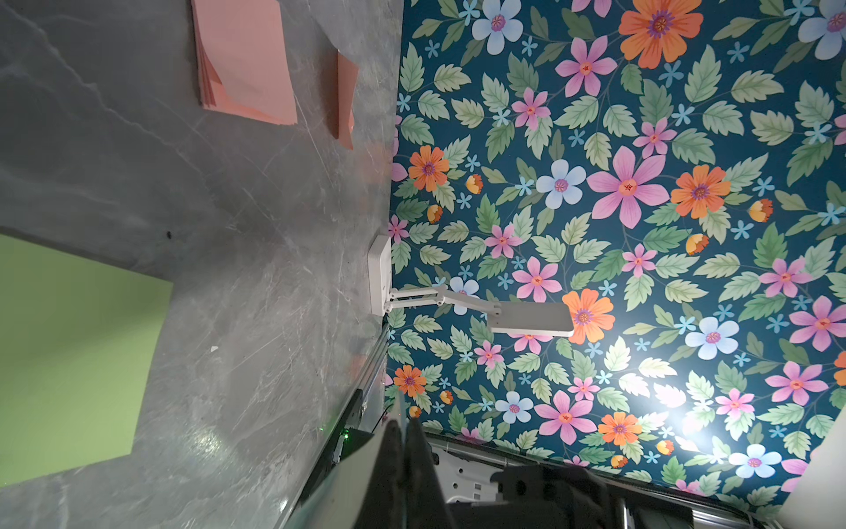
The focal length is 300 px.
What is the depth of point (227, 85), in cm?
16.8
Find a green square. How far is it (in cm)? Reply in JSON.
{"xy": [83, 313], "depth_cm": 12.3}
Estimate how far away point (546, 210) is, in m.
0.612
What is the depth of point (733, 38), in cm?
47.1
